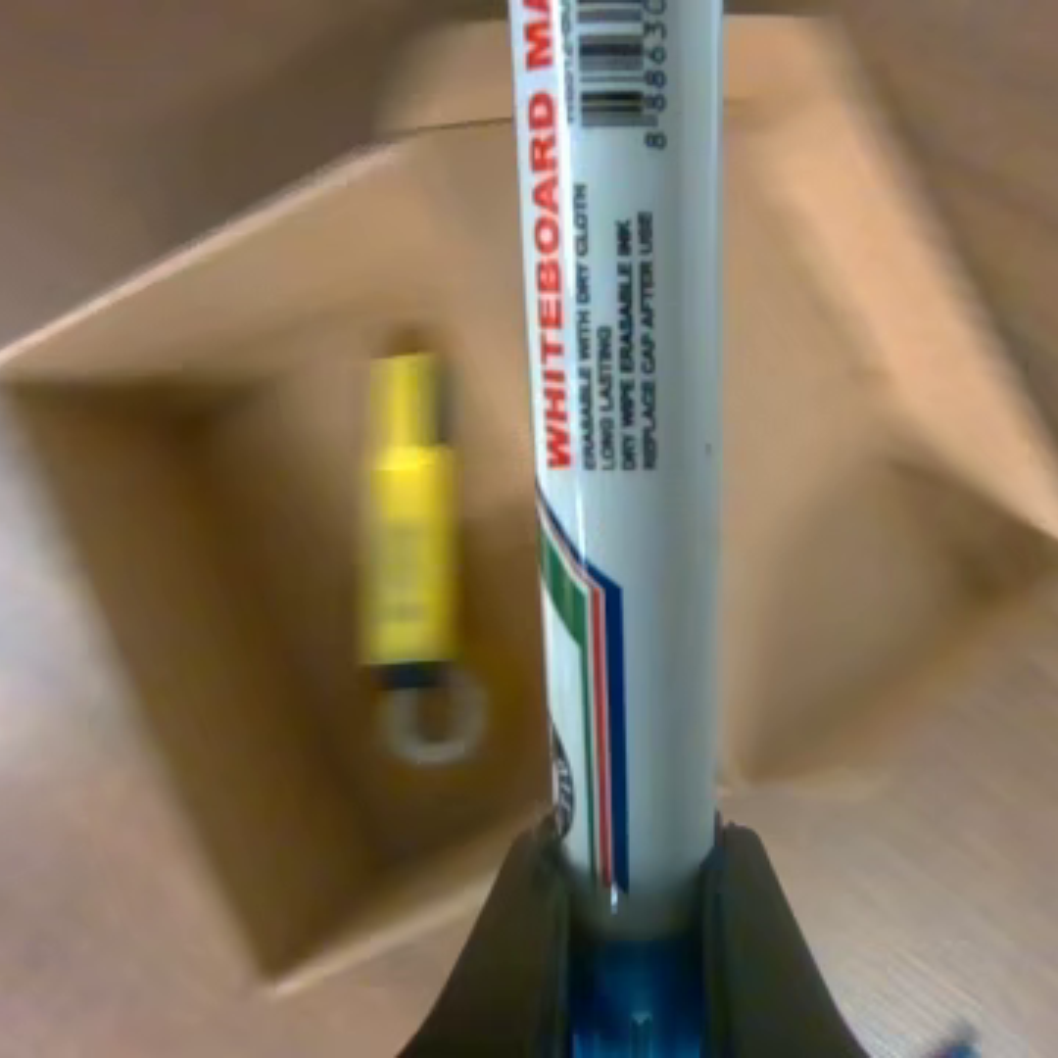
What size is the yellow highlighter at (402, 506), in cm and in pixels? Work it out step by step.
Physical size ≈ 14.9 cm
Edge pixels: (385, 356), (432, 761)
Size in pixels = √((432 - 385)² + (761 - 356)²) = 408 px
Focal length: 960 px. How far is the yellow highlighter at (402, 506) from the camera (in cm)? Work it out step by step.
Distance = focal length × physical size / size in pixels = 960 × 14.9 / 408 = 35.1 cm
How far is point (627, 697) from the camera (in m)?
0.073
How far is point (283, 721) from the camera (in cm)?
33.4
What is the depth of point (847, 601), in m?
0.343
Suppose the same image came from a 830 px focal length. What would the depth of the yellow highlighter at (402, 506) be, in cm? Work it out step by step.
Distance = focal length × physical size / size in pixels = 830 × 14.9 / 408 = 30.3 cm
